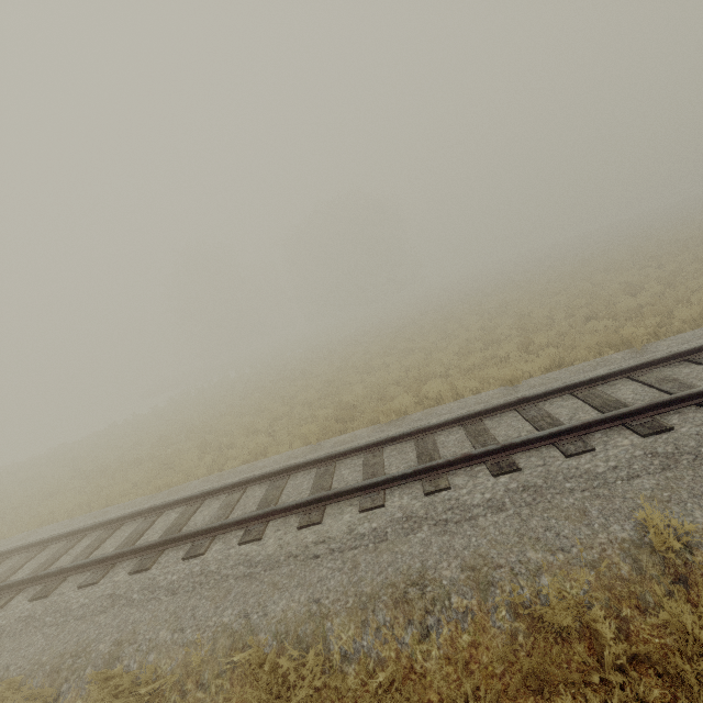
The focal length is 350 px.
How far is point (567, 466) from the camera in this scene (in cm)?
504

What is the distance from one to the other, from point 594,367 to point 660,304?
191 inches

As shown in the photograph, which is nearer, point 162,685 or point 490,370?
point 162,685

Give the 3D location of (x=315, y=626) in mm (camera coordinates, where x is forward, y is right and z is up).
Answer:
(4223, -429, -3306)

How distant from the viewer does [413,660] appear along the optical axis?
12.4 feet

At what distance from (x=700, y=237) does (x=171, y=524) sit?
88.9ft

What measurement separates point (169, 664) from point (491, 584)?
4152 mm

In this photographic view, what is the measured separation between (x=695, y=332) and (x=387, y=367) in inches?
395

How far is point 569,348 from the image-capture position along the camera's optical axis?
10.4m

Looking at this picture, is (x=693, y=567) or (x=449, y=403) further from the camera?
(x=449, y=403)

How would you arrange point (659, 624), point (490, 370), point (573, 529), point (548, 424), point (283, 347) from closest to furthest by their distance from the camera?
point (659, 624) < point (573, 529) < point (548, 424) < point (490, 370) < point (283, 347)

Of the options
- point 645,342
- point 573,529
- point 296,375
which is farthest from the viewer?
point 296,375

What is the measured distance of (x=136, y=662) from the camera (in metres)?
4.60

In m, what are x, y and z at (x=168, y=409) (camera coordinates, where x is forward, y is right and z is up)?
(28.06, -14.60, -4.60)

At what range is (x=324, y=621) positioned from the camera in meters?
4.23

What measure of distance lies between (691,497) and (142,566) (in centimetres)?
823

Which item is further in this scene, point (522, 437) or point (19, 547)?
point (19, 547)

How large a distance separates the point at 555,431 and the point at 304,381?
558 inches

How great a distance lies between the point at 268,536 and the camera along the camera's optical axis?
19.3ft
